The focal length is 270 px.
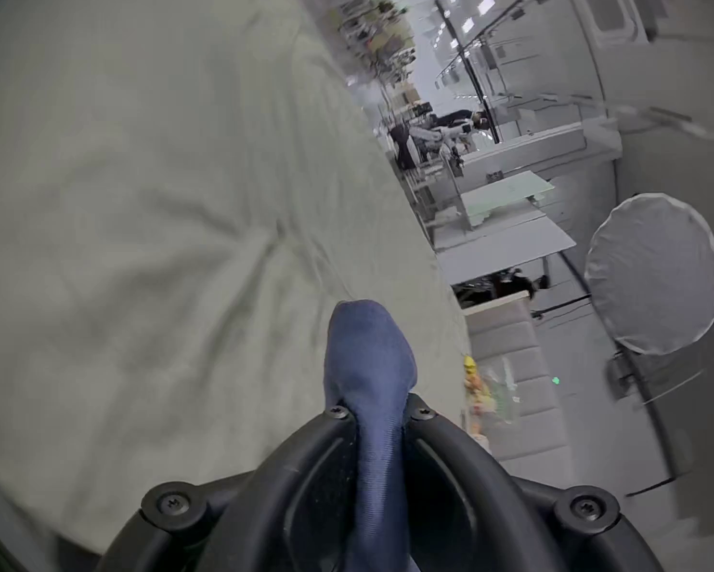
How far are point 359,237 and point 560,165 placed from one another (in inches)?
267.87

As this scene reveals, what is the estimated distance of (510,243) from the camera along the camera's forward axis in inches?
119.50

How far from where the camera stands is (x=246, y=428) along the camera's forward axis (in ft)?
0.626

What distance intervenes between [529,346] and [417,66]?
714.7 centimetres

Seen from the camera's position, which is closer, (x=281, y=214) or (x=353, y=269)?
(x=281, y=214)

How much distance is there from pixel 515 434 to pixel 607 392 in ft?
24.718

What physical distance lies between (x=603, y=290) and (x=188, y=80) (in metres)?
1.787

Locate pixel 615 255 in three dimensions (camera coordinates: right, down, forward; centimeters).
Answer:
(134.6, -15.1, 99.6)

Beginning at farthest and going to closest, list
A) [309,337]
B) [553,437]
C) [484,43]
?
[484,43] > [553,437] > [309,337]

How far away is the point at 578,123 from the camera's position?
4.089 m

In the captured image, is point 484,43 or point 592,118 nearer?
point 592,118

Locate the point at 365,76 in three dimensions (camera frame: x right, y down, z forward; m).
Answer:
(0.059, -3.875, 4.120)

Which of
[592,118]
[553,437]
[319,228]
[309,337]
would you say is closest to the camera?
[309,337]

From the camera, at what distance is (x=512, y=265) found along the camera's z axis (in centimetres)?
265.8

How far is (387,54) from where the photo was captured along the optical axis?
15.008 ft

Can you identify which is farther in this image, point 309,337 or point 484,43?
point 484,43

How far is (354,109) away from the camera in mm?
758

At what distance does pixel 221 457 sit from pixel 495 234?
3.854 meters

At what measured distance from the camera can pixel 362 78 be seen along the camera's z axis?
383.7 centimetres

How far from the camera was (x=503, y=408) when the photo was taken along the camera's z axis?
31.15 inches

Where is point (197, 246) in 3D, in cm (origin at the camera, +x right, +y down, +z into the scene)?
(-13.1, -3.1, 20.0)

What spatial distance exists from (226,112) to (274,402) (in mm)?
311

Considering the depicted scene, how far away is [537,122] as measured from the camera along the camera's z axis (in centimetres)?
535.8
